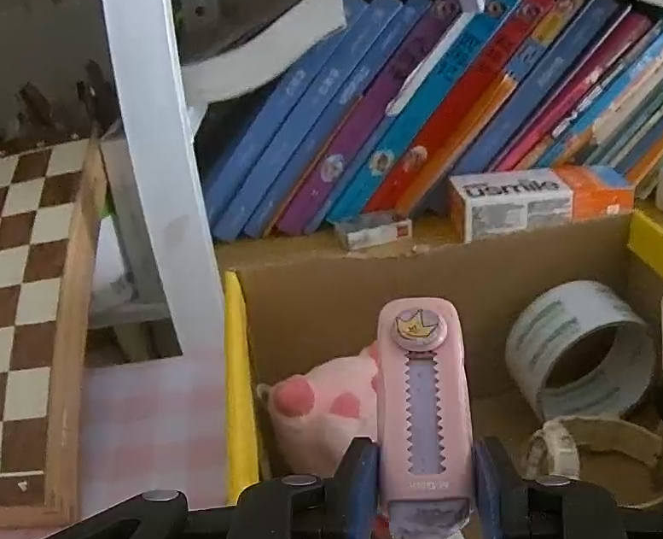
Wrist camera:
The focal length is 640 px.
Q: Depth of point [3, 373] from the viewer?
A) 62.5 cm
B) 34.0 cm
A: B) 34.0 cm
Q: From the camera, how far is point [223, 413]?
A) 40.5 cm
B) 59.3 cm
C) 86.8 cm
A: A) 40.5 cm
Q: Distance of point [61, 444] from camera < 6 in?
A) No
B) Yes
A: A) No
